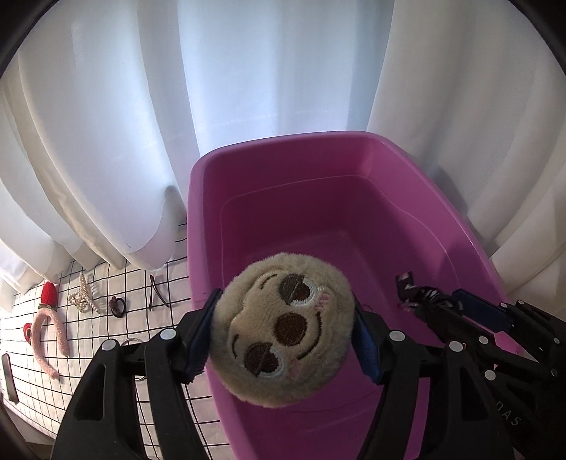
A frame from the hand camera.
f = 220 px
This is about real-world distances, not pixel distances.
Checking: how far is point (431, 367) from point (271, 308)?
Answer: 0.072 m
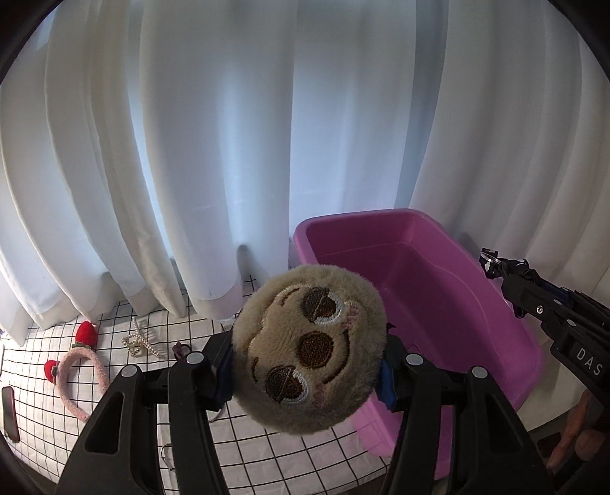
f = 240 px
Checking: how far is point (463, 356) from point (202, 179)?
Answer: 0.481 m
